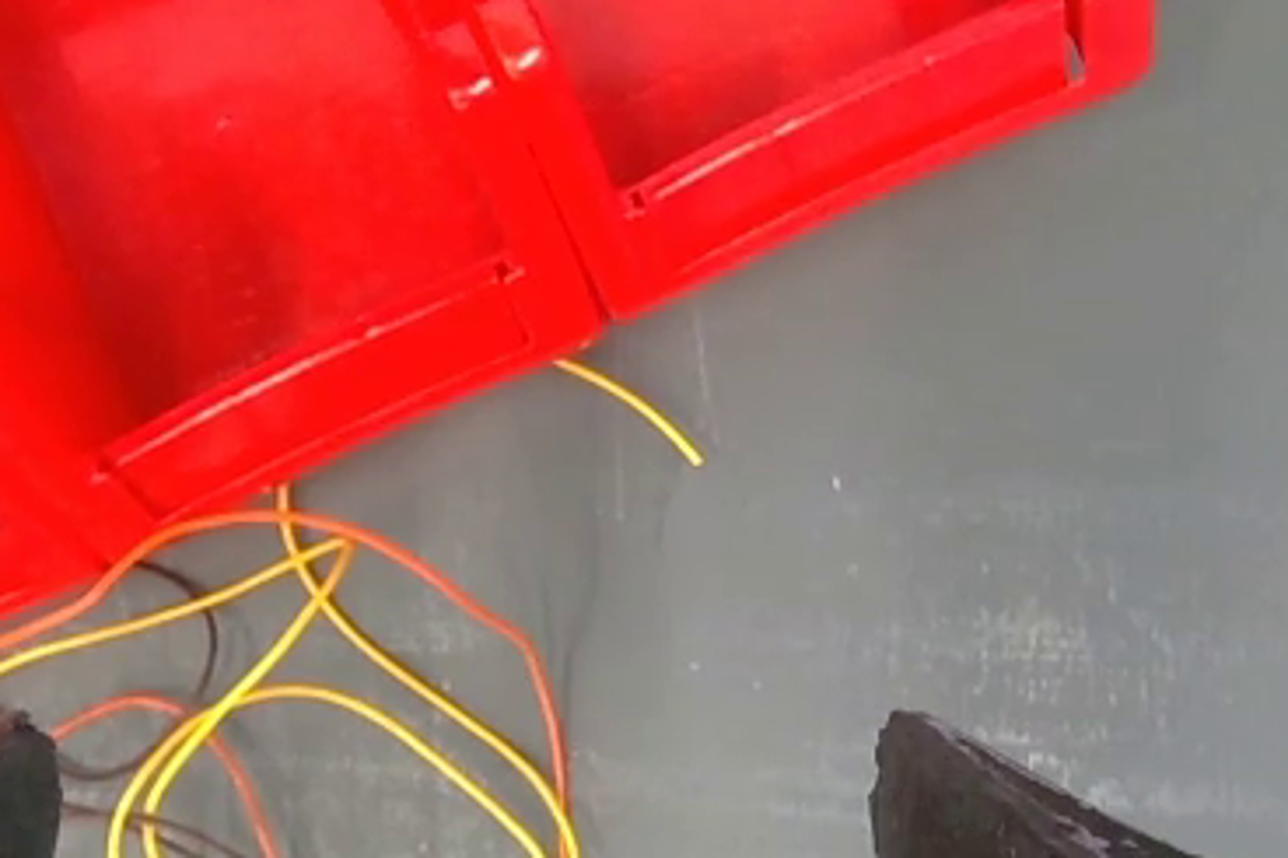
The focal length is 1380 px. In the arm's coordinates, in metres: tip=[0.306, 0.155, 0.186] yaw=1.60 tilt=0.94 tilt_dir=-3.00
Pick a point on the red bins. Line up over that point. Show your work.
Red bins: pixel (320, 372)
Spot straight below the gripper: (590, 692)
Offset right in the picture ≈ -0.052 m
Offset up in the picture ≈ 0.067 m
Picture right, in the arm's axes = (cos(yaw), sin(yaw)) = (cos(1.60), sin(1.60)) = (-0.029, 1.000)
Picture up, in the arm's axes = (-sin(yaw), cos(yaw)) = (-1.000, -0.029)
Move = offset right * picture right + offset up * picture up = -0.052 * (-0.029, 1.000) + 0.067 * (-1.000, -0.029) = (-0.065, -0.054) m
New position = tip + move = (0.306, 0.155) + (-0.065, -0.054) = (0.241, 0.101) m
Distance to move = sqrt((-0.065)^2 + (-0.054)^2) = 0.085 m
Already lined up (within 0.02 m)? 0.085 >= 0.02, so no
